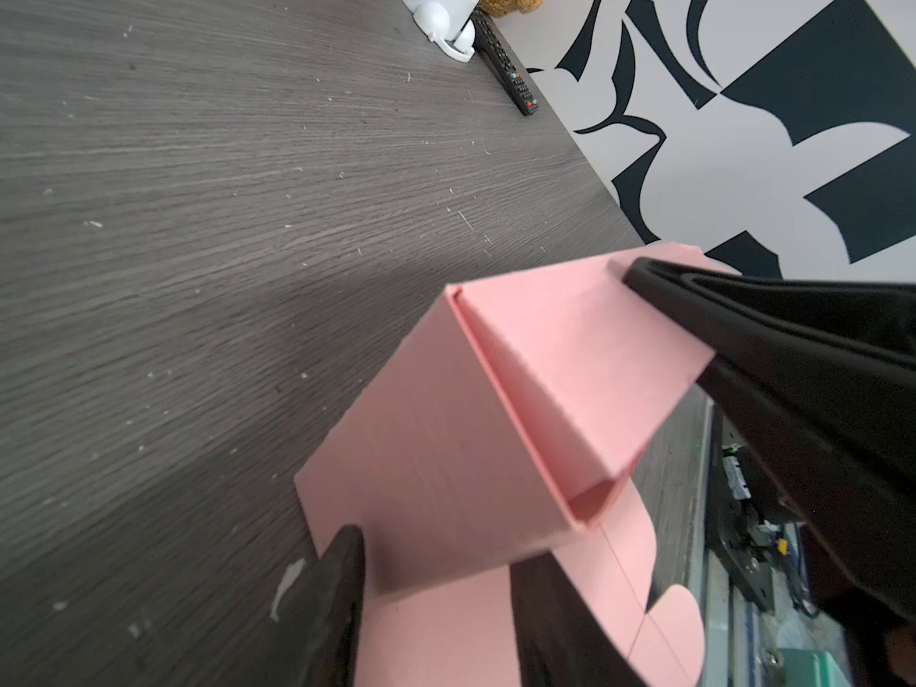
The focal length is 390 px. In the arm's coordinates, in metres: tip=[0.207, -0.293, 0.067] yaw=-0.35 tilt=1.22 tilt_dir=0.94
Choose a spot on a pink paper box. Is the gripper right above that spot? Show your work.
Pink paper box: at (441, 439)
Going straight down, the gripper lands at: (429, 548)
Error right in the picture: about -0.017 m (measured parallel to the ground, though from here the point appears right of the landing spot)
Error up in the picture: about 0.013 m
Picture right, in the arm's axes = (cos(yaw), sin(yaw)) = (cos(-0.35), sin(-0.35)) = (0.939, -0.343)
Picture up, in the arm's axes = (-sin(yaw), cos(yaw)) = (0.343, 0.939)
Move = error right * picture right + error up * picture up = -0.017 * (0.939, -0.343) + 0.013 * (0.343, 0.939) = (-0.012, 0.018) m
Target = tip + move = (0.207, -0.293) + (-0.012, 0.018) = (0.195, -0.275) m
Length of the move = sqrt((-0.012)^2 + 0.018^2) = 0.022 m
Lined up (within 0.02 m)? 0.022 >= 0.02, so no
